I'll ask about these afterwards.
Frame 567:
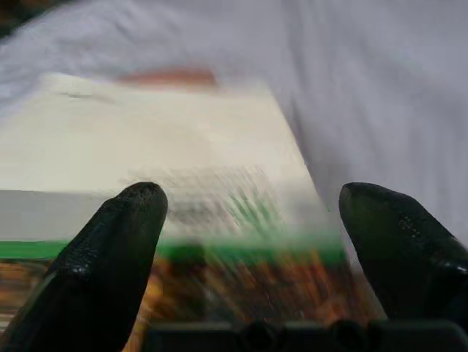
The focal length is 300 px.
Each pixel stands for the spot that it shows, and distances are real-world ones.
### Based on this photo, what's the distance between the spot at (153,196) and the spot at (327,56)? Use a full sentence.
Taking depth into account, the spot at (153,196) and the spot at (327,56) are 28.7 cm apart.

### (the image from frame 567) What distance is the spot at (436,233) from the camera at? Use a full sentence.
Looking through the camera, the spot at (436,233) is about 6.5 cm away.

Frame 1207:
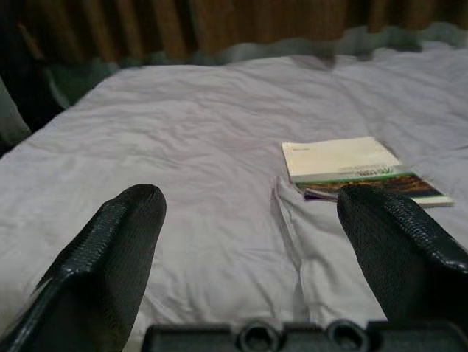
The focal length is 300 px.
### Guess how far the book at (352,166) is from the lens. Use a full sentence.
The camera sees the book at (352,166) at a depth of 53.7 cm.

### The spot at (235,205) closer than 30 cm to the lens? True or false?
false

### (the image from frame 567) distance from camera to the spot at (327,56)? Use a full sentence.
Seen from the camera, the spot at (327,56) lies at a depth of 31.5 cm.

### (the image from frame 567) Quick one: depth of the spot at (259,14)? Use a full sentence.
Judging by eye, the spot at (259,14) is 42.4 cm from the camera.

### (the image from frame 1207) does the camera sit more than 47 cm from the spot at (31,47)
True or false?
true

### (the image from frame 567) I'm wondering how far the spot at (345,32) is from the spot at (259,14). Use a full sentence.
From the spot at (259,14) to the spot at (345,32) it is 15.2 cm.

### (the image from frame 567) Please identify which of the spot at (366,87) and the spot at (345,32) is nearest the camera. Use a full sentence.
The nearer to the camera, of the spot at (366,87) and the spot at (345,32), is the spot at (366,87).

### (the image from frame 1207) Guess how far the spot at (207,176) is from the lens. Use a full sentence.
Seen from the camera, the spot at (207,176) lies at a depth of 57.5 cm.

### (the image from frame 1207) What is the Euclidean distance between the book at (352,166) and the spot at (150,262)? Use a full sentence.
The segment joining the book at (352,166) and the spot at (150,262) has a length of 50.9 cm.

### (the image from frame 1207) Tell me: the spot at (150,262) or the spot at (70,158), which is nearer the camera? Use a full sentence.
Between the spot at (70,158) and the spot at (150,262), the nearer to the camera turns out to be the spot at (150,262).

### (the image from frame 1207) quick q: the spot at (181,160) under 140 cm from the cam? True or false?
true

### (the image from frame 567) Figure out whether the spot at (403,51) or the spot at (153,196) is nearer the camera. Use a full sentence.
In the comparison between the spot at (153,196) and the spot at (403,51), the closer to the camera is the spot at (153,196).

